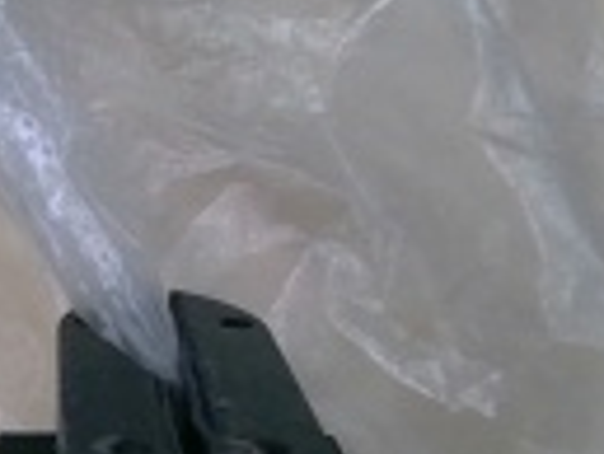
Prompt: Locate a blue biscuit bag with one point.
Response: no blue biscuit bag visible

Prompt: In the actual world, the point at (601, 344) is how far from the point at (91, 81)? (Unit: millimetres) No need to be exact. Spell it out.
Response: sixty-three millimetres

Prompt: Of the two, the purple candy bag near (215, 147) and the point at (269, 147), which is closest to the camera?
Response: no purple candy bag in this image

